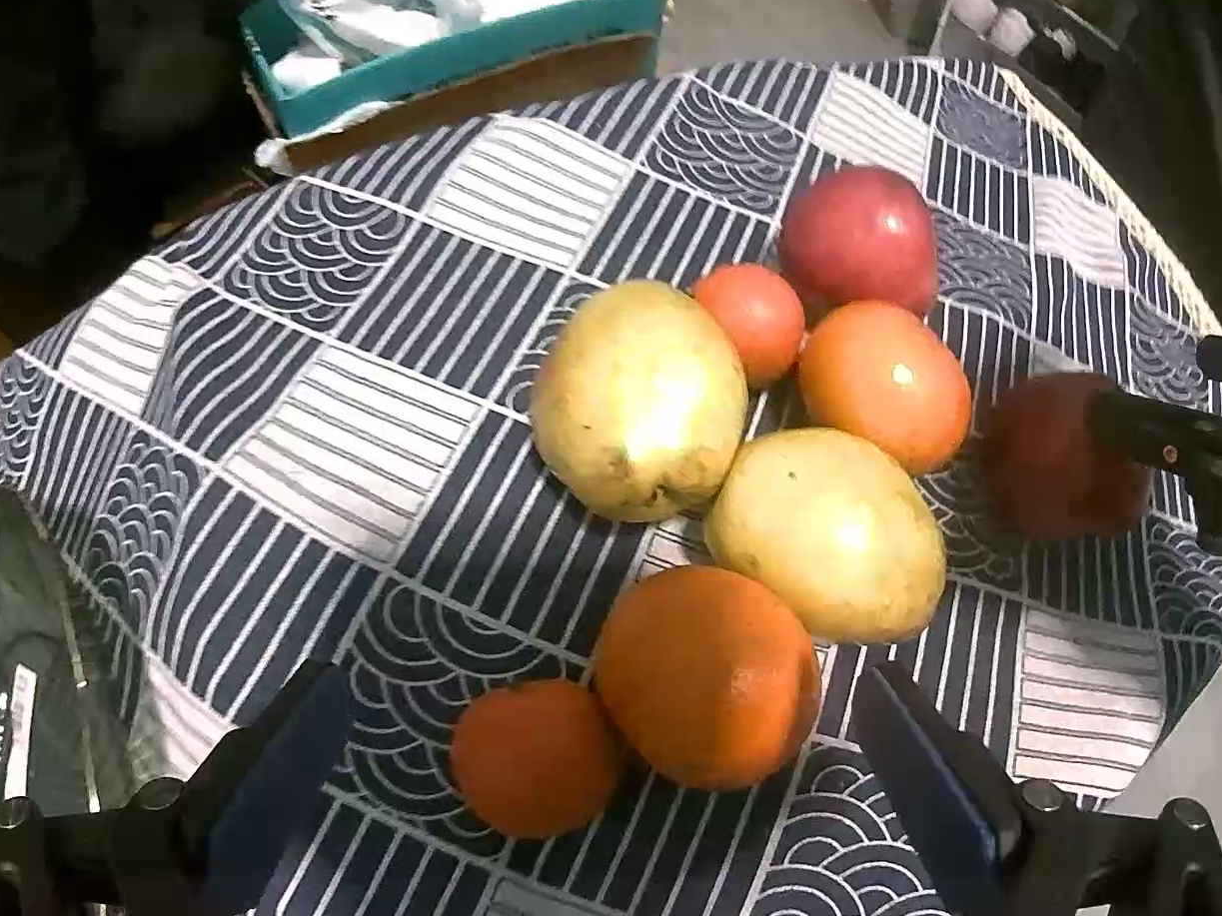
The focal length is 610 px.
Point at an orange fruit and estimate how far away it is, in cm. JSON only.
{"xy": [705, 671], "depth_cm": 13.7}
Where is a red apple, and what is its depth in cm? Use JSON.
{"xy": [855, 239], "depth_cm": 19.7}
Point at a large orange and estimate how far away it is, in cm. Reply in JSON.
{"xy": [878, 374], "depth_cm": 17.7}
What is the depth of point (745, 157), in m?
0.276
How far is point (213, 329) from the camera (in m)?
0.217
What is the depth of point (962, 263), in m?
0.265
